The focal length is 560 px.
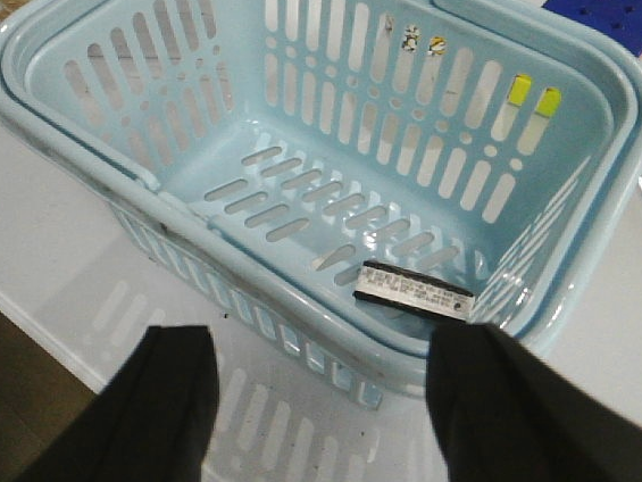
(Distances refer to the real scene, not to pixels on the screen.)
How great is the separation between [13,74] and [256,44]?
0.21 meters

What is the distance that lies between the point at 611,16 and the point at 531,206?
211mm

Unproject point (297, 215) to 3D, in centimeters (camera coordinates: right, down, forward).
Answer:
(-1.9, -2.1, 45.3)

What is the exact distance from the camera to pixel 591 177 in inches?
10.18

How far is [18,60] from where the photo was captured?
28.7 cm

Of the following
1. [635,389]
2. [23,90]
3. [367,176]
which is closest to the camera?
[23,90]

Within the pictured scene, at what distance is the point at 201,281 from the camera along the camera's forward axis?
386 millimetres

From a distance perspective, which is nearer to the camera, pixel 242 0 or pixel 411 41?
pixel 411 41

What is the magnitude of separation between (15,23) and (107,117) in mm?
85

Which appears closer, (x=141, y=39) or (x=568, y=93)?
(x=568, y=93)

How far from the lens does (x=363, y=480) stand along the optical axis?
361mm

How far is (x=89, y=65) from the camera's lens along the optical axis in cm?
33.3

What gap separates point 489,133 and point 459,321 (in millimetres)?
125

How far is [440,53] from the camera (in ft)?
1.19

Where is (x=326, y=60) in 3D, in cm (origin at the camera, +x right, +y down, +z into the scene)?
(0.4, -13.5, 41.4)

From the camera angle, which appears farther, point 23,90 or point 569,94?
point 569,94

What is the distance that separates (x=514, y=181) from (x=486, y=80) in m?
0.09

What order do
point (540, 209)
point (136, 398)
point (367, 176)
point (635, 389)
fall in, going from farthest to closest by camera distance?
point (367, 176) > point (635, 389) > point (540, 209) > point (136, 398)

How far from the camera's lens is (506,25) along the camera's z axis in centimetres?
31.8

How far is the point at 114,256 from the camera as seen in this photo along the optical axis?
436mm

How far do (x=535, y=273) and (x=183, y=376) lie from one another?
0.18 m

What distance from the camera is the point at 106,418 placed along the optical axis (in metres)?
0.09

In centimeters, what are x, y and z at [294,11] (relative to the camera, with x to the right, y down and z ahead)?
(-1.9, -16.6, 40.0)
